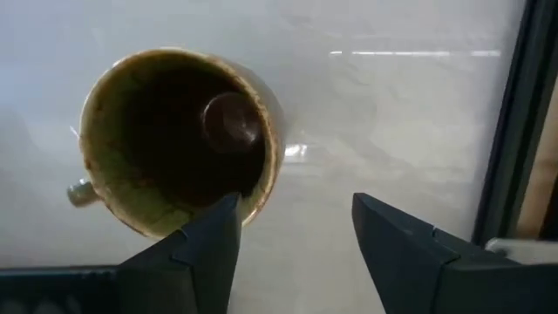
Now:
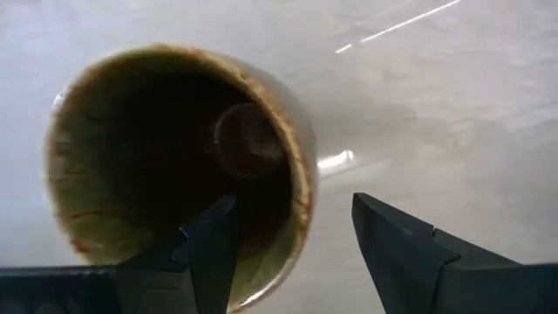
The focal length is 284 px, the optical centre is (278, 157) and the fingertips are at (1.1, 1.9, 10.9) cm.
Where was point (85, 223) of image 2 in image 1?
[98, 150]
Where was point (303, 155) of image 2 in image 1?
[277, 150]
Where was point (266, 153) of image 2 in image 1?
[240, 136]
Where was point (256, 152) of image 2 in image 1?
[232, 133]
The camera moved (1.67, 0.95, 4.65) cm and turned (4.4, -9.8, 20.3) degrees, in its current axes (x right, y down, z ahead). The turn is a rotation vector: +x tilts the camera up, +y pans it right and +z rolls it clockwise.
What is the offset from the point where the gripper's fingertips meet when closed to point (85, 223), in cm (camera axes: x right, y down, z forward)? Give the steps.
Match in image 1: (98, 150)
Lens distortion: small
Without the rotation = (98, 150) rotated by (-4.4, 9.8, -20.3) degrees = (169, 221)
Disparity in x = 169 − 85 = 84 px
Pixels from centre = 169 − 278 = -109 px
Depth = (focal length × move right − pixels from centre × move ahead) ÷ disparity = (284 × 1.67 − (-109) × 4.65) ÷ 84 = (474.28 − (-506.85)) ÷ 84 = 981.13 ÷ 84 = 11.7 cm
Right of the camera ≈ -8.1 cm
Down from the camera ≈ 2.7 cm
From the fingertips = (right, down, depth) − fingertips = (-8.1, 2.7, 11.7) − (1.1, 1.9, 10.9) = (-9.2, 0.8, 0.8) cm
Between the fingers? no
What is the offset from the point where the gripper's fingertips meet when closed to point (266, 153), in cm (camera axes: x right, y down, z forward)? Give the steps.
Match in image 1: (240, 136)
Lens distortion: small
Without the rotation = (240, 136) rotated by (-4.4, 9.8, -20.3) degrees = (287, 163)
Disparity in x = 287 − 266 = 21 px
Pixels from centre = 287 − 278 = 9 px
Depth = (focal length × move right − pixels from centre × move ahead) ÷ disparity = (284 × 1.67 − 9 × 4.65) ÷ 21 = (474.28 − 41.85) ÷ 21 = 432.43 ÷ 21 = 20.6 cm
Right of the camera = (x − centre x) × depth ÷ focal length = (266 − 278) × 20.6 ÷ 284 = -0.9 cm
Down from the camera = (y − centre y) × depth ÷ focal length = (153 − 157) × 20.6 ÷ 284 = -0.3 cm
From the fingertips = (right, down, depth) − fingertips = (-0.9, -0.3, 20.6) − (1.1, 1.9, 10.9) = (-2.0, -2.2, 9.7) cm
Between the fingers? no
